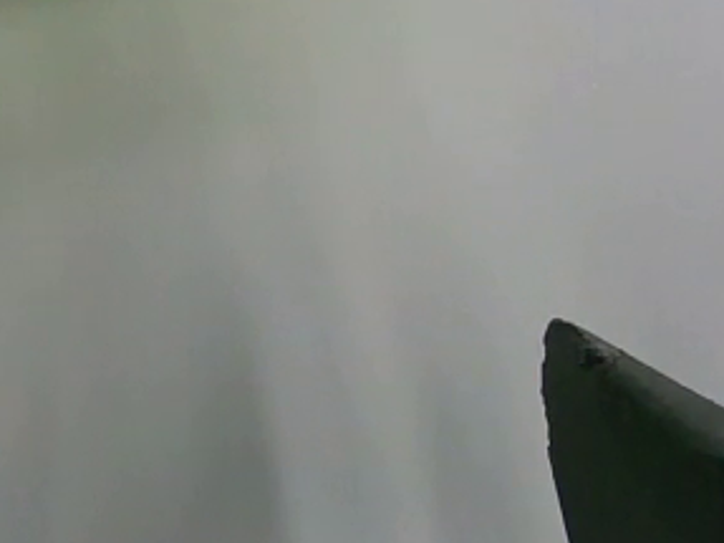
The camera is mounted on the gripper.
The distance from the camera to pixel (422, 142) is 26.6 centimeters.
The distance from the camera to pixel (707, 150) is 27.1 centimeters.
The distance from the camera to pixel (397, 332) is 24.9 centimeters.
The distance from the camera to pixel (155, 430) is 23.7 centimeters.
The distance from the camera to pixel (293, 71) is 27.1 centimeters.
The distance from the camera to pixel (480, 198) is 26.2 centimeters.
